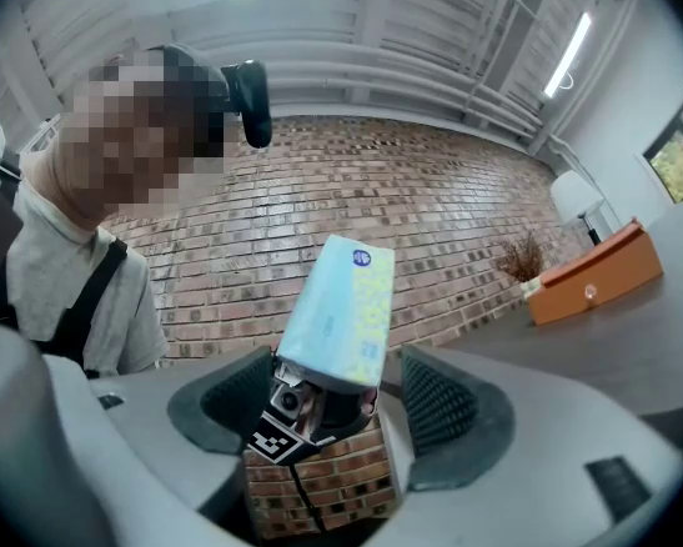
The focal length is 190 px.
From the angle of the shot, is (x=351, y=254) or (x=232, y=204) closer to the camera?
(x=351, y=254)

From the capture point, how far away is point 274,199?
0.757 m

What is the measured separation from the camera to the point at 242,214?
2.321 feet

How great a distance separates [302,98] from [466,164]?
153.3 centimetres

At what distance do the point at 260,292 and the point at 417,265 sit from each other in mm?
603

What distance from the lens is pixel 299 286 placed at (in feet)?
2.077

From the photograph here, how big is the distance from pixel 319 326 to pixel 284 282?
20.83 inches

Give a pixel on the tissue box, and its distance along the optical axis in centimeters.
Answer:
[339,311], 14.3 centimeters

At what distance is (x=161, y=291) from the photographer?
0.540m

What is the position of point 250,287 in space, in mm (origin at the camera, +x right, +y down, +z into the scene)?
(-311, 53, 605)

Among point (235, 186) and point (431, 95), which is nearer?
point (235, 186)

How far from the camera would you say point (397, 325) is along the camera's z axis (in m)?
0.633

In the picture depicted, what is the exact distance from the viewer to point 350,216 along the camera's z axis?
2.549 feet

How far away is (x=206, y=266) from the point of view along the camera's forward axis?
0.604 meters

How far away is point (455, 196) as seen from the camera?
950 millimetres

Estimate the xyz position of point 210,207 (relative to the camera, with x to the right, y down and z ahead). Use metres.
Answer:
(-0.583, -0.284, 0.697)

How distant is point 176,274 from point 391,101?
223.7 centimetres

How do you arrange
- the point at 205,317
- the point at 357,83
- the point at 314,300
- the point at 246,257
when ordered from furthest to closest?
the point at 357,83 > the point at 246,257 > the point at 205,317 > the point at 314,300
